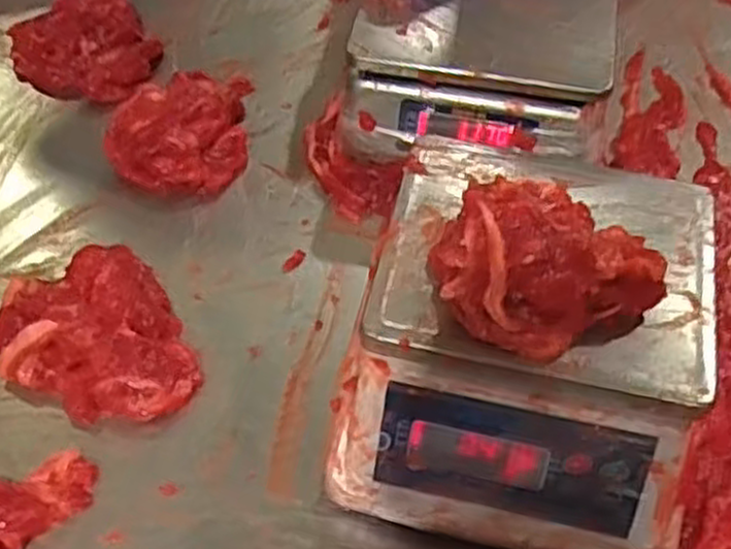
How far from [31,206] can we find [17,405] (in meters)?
0.187

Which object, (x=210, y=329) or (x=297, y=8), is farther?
(x=297, y=8)

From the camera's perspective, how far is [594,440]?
1.605 ft

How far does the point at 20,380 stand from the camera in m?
0.612

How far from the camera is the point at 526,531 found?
1.684 feet

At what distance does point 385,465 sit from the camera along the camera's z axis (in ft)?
1.703

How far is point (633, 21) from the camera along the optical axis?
0.882 metres

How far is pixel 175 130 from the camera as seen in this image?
0.730 m

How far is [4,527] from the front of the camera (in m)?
0.544

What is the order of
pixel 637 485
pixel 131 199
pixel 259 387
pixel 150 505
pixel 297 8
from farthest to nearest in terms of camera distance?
pixel 297 8
pixel 131 199
pixel 259 387
pixel 150 505
pixel 637 485

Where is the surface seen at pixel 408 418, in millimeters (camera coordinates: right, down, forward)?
(27, 90, 511)

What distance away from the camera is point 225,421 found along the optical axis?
1.990ft

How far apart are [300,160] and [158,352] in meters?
0.239

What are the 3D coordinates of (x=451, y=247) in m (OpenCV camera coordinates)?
(0.051, -0.016, 0.489)

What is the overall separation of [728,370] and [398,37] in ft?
1.218

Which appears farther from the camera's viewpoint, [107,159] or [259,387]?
[107,159]

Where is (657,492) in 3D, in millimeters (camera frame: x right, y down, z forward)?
(178, 133, 494)

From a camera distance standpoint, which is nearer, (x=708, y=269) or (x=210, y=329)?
(x=708, y=269)

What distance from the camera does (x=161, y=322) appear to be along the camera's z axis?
64.2 centimetres

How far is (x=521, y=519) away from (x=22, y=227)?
493 millimetres

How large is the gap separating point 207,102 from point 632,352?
1.485 feet

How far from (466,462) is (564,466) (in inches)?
2.37

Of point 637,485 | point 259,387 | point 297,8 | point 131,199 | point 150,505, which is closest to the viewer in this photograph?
point 637,485
